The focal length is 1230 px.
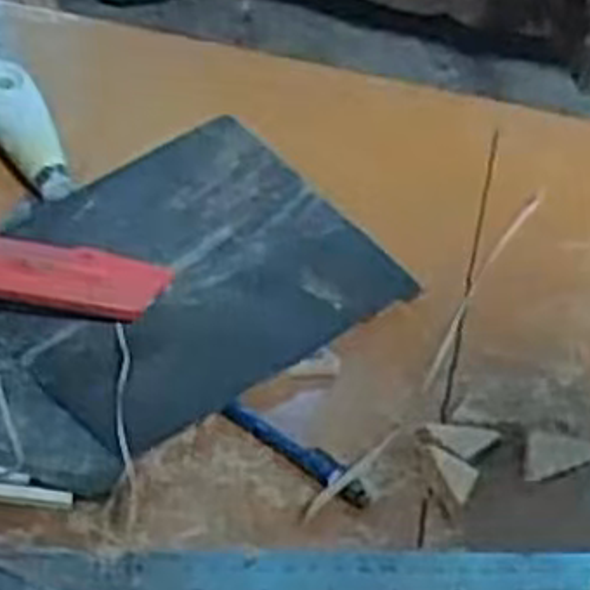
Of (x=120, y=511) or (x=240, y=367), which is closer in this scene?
(x=120, y=511)

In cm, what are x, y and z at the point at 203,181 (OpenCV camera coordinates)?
(-4.4, -5.4, 59.6)

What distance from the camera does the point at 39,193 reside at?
59.0cm

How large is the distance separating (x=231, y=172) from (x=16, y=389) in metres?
0.160

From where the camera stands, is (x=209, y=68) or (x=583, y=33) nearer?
(x=209, y=68)

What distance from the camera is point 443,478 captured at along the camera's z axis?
0.505 metres

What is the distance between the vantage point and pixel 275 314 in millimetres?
558

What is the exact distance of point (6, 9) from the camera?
27.40 inches

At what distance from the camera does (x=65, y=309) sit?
0.534 meters

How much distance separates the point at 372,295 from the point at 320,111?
0.164 meters

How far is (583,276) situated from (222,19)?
1.646 metres

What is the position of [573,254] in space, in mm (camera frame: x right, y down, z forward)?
(137, -19, 626)

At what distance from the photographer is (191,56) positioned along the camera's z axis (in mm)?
698

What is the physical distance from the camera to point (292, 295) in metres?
0.566

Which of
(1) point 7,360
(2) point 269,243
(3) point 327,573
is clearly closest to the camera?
(3) point 327,573

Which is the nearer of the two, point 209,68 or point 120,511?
point 120,511

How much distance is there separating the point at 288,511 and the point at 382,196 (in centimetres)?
25.0

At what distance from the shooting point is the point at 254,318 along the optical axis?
1.822 ft

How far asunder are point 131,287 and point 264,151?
109mm

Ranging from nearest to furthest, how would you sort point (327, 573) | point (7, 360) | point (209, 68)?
point (327, 573)
point (7, 360)
point (209, 68)

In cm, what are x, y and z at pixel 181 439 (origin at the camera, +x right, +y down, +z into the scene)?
(-4.7, 6.0, 50.5)

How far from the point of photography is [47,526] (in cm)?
46.8

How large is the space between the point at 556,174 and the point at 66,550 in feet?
1.105
